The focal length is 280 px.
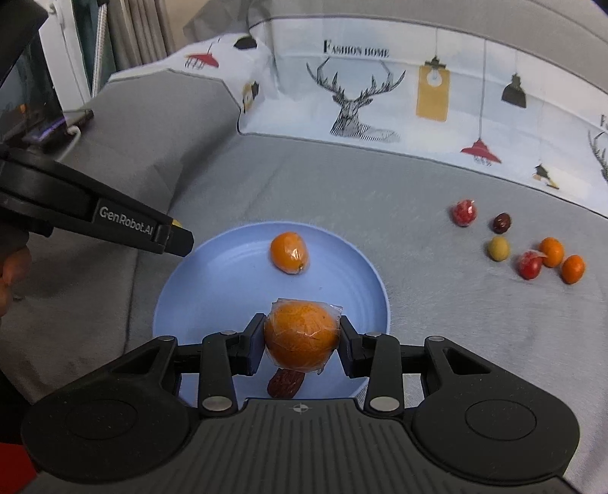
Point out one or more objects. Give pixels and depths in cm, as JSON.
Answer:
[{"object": "light blue plate", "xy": [213, 289], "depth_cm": 26.3}, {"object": "printed deer cushion cover", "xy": [361, 95], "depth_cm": 48.1}, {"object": "brown date", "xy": [285, 384], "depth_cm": 19.2}, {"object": "wrapped orange", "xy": [301, 340], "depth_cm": 11.7}]

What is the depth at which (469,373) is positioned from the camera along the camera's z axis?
73 mm

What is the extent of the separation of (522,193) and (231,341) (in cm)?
46.1

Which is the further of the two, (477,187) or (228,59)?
(228,59)

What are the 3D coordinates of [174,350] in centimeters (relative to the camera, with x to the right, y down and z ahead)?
(-4.2, 3.1, 8.4)

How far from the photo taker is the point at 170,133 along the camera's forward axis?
0.993ft

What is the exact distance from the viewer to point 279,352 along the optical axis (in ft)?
0.393

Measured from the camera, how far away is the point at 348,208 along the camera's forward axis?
1.117ft

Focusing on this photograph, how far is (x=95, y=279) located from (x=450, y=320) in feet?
1.162

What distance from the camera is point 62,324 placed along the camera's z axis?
18.5cm

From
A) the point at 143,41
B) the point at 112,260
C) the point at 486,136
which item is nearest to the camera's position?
the point at 112,260

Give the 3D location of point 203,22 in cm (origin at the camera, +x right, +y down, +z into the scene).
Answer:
(-26.4, -61.6, 52.8)

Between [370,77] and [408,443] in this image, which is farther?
[370,77]

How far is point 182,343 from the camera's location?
0.735 feet

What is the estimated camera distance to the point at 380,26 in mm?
395

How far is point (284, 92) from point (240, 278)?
0.447 meters

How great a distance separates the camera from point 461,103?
1.366 feet

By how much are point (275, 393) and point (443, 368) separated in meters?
0.150
